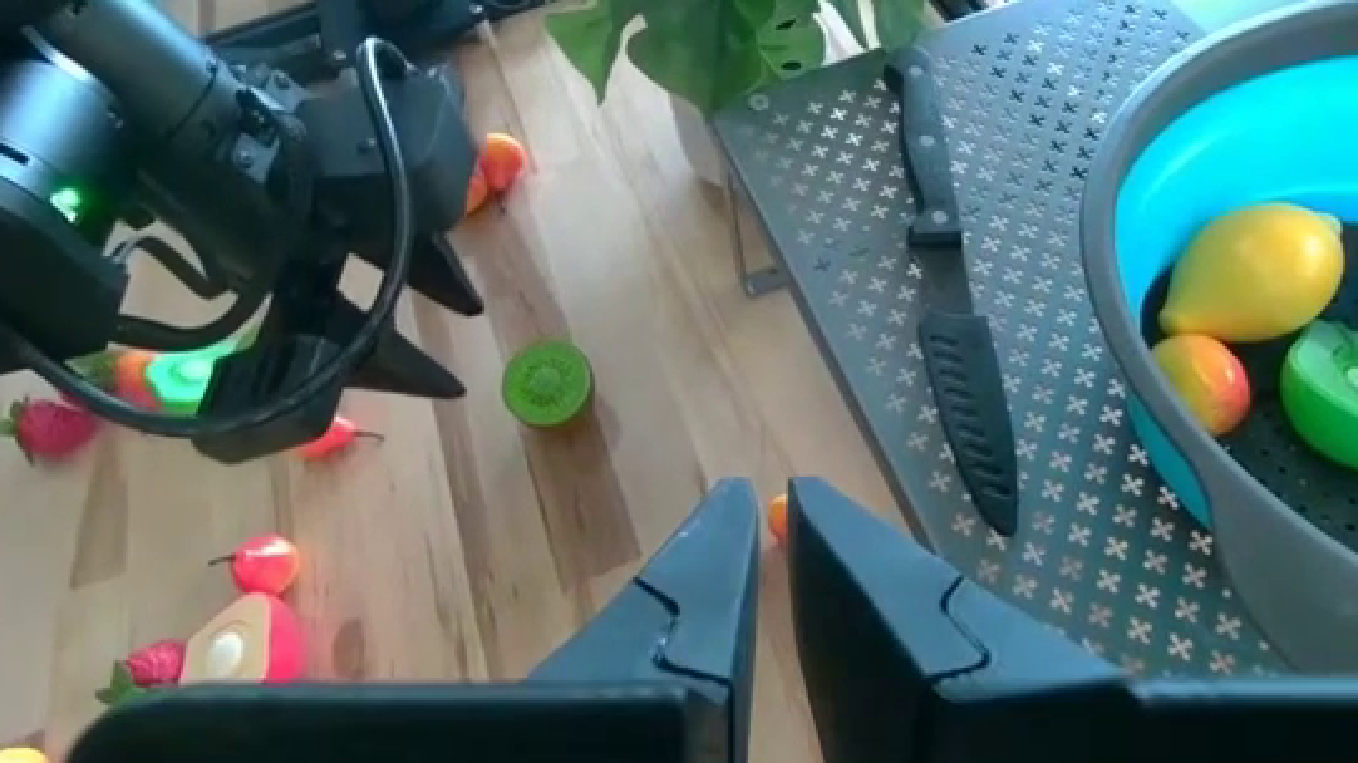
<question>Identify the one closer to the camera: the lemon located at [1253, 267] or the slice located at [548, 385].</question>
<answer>the lemon</answer>
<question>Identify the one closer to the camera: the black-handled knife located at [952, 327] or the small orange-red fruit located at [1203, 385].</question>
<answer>the small orange-red fruit</answer>
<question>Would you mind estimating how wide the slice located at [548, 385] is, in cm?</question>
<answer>around 5.0cm</answer>
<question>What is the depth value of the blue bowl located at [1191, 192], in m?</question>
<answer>around 0.259m</answer>
